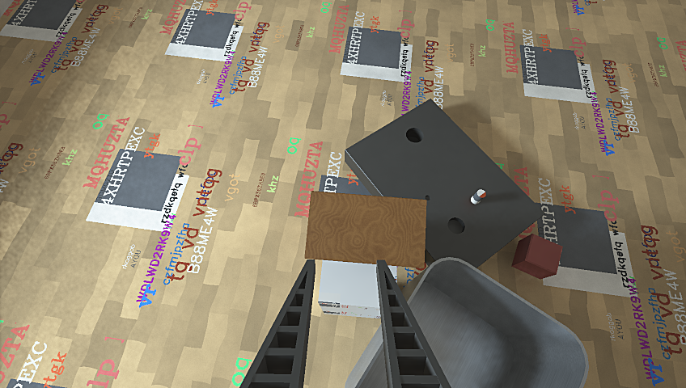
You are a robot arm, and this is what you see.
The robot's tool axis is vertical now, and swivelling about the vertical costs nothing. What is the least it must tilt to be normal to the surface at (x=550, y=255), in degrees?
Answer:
0 deg
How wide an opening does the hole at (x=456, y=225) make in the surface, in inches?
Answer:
0.8 inches
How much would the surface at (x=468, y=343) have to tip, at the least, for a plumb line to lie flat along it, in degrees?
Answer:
90 deg
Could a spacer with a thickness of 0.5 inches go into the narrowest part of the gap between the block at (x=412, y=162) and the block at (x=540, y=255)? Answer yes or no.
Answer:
no
